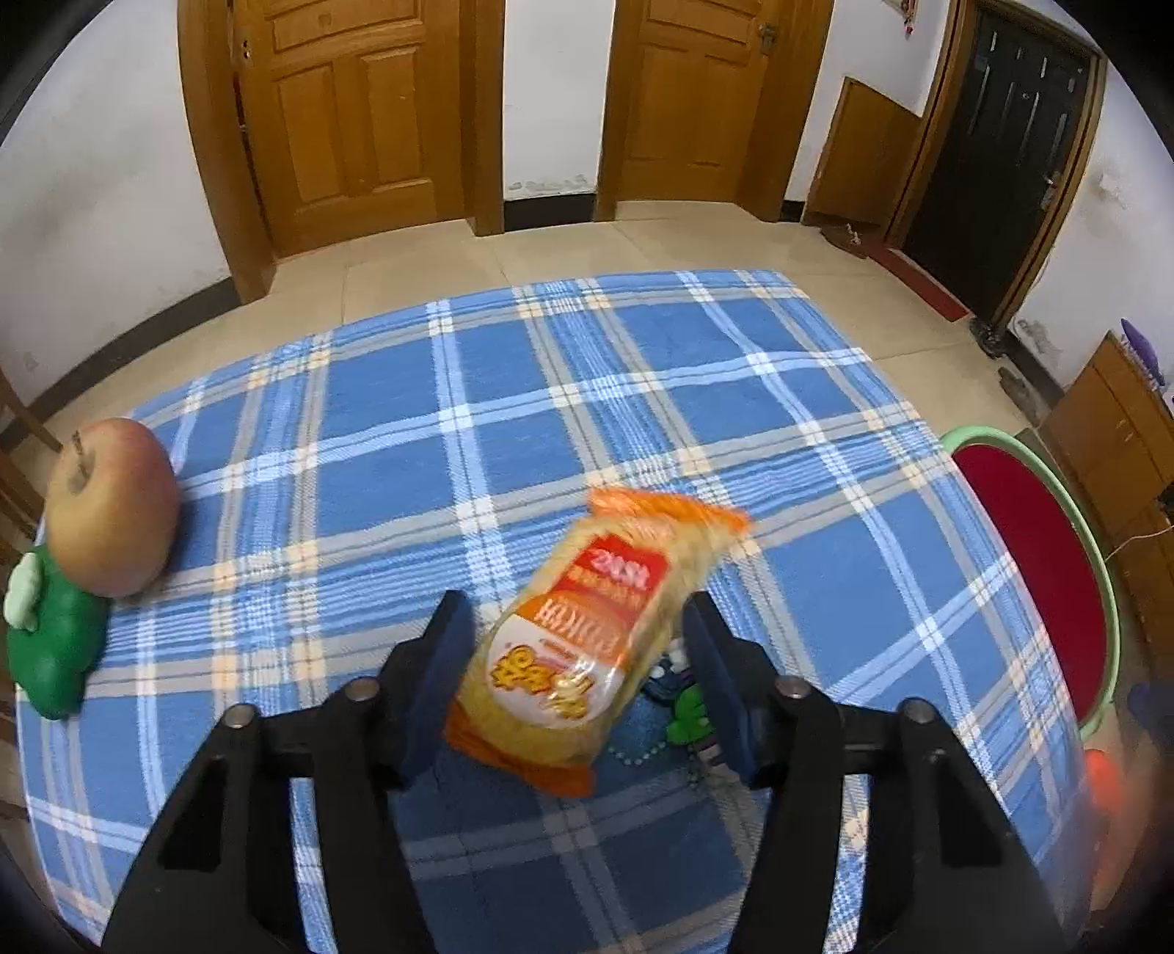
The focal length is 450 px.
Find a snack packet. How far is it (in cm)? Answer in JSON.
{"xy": [556, 671], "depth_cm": 10.0}
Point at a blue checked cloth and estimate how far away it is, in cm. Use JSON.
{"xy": [365, 468], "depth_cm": 16.0}
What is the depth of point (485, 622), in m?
0.132
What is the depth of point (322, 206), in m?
1.230
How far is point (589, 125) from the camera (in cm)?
117.6
